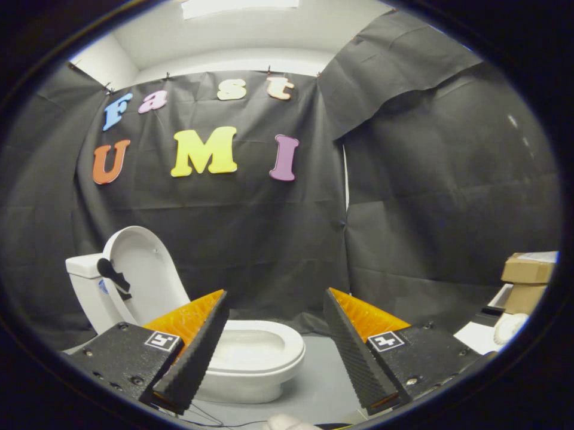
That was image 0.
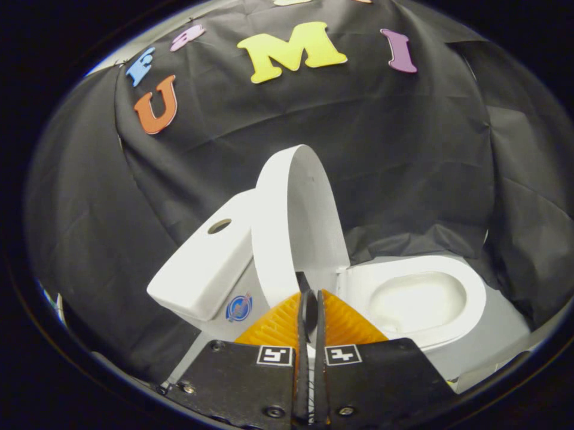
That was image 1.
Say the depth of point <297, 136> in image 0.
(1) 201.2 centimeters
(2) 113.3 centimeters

(2)

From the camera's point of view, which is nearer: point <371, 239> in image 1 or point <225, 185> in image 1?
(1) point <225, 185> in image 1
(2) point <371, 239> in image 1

(1)

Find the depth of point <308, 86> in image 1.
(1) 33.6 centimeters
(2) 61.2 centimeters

(2)

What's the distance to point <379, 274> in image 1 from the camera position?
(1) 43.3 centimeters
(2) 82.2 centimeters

(1)

